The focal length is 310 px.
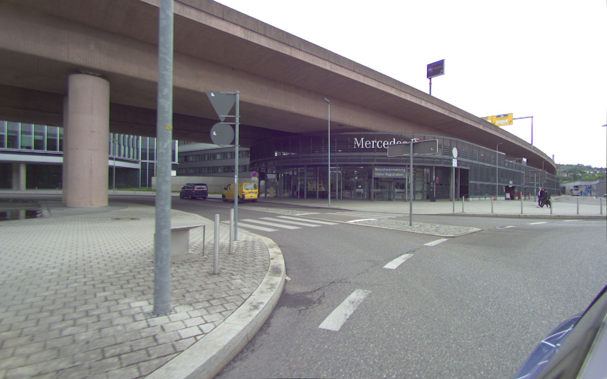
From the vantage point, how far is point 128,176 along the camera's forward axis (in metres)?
66.8

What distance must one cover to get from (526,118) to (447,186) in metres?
45.5

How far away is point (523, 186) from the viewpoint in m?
57.8

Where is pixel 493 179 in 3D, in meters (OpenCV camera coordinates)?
(28.47, -0.90, 45.93)

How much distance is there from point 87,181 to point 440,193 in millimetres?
39668

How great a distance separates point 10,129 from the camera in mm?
49818

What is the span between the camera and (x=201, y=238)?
8116 mm

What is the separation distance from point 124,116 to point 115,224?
85.3 ft

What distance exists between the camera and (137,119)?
3311 cm

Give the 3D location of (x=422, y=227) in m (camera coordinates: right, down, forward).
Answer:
(4.47, 1.46, 11.37)

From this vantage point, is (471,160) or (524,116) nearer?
(471,160)

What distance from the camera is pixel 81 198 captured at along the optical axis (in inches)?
686

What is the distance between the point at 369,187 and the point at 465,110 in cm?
1725

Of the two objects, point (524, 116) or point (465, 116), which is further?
point (524, 116)

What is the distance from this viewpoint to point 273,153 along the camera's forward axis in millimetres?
38448

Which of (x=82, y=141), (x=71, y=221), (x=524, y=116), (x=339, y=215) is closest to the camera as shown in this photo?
(x=71, y=221)

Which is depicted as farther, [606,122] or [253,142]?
[253,142]

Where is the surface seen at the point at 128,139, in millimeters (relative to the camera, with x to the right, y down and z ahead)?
(-35262, -9303, 64726)

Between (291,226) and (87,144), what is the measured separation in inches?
534

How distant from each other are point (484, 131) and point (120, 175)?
69392 mm

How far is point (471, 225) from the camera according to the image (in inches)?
482

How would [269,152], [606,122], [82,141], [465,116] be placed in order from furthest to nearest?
[465,116] → [269,152] → [606,122] → [82,141]

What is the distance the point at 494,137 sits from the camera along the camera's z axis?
5501cm
